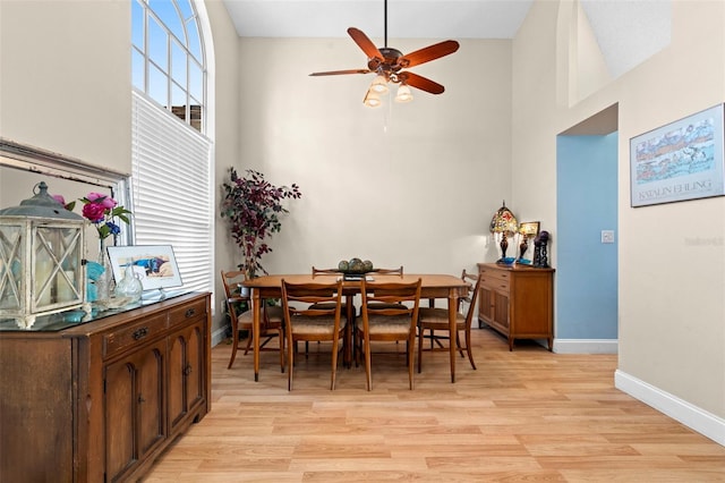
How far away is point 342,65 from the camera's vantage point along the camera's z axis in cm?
523

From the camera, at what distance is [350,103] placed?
17.2ft

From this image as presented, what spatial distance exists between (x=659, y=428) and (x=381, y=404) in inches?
65.9

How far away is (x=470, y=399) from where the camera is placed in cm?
286

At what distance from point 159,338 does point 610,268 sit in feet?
13.3

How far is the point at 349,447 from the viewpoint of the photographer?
2.20 metres

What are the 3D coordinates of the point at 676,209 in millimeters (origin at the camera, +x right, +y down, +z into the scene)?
(1951, -200, 2543)

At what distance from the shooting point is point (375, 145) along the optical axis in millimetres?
5250

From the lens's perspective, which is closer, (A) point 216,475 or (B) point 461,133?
(A) point 216,475

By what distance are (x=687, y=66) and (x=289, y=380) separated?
10.7ft

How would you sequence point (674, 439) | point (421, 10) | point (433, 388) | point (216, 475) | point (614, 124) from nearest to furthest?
point (216, 475) < point (674, 439) < point (433, 388) < point (614, 124) < point (421, 10)

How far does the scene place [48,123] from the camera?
2.02 meters

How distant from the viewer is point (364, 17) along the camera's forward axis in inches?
189

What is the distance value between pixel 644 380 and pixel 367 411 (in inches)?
76.1

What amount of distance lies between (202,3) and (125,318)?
141 inches

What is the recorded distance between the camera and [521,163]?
498 cm

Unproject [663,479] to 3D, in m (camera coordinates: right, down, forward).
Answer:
(1.41, 1.11, 1.92)

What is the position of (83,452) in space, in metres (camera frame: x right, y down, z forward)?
(-0.97, 0.73, 1.42)

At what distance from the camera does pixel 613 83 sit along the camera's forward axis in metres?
3.20

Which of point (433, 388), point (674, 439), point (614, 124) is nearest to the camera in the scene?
point (674, 439)

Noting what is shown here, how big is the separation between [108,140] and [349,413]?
2.27 m

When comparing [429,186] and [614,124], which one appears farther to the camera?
[429,186]
